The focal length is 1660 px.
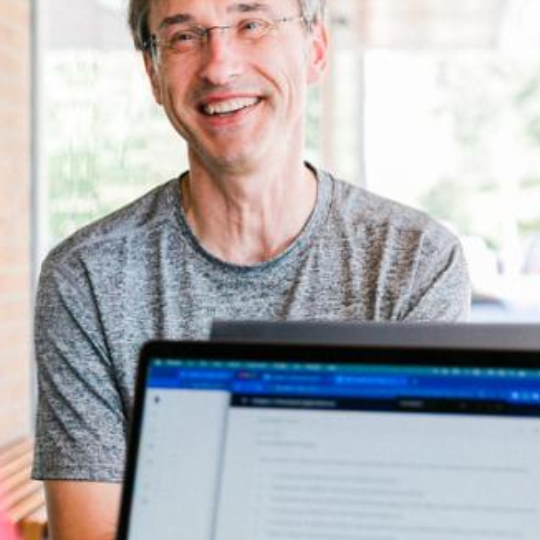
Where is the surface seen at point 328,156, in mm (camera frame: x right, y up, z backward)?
(716, 1382, -20281)

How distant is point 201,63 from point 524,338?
1006mm

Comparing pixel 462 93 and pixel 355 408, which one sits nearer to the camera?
pixel 355 408

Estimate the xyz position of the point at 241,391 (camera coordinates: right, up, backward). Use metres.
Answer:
(-0.03, -0.13, -1.77)

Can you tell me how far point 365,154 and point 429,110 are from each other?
2332 cm

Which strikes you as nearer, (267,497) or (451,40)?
(267,497)

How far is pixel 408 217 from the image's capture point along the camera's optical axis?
2.70 metres

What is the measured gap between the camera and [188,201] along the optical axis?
2.69 m

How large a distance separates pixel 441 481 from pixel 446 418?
0.07 m

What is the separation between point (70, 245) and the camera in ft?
8.58

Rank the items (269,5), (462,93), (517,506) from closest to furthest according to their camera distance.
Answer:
(517,506), (269,5), (462,93)

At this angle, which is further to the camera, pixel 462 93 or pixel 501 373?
pixel 462 93

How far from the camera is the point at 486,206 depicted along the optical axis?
47943 millimetres

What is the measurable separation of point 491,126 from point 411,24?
25968 millimetres

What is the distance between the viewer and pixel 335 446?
170 cm

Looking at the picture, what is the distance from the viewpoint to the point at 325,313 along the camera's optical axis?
2603 mm

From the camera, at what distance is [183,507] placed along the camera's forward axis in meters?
1.73

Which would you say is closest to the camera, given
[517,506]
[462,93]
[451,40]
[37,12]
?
[517,506]

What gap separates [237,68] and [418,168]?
45993 mm

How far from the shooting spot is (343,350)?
5.68 feet

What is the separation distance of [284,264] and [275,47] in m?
0.36

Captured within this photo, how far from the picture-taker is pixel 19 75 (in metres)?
5.10

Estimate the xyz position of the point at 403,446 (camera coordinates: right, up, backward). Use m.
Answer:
(0.13, -0.18, -1.69)
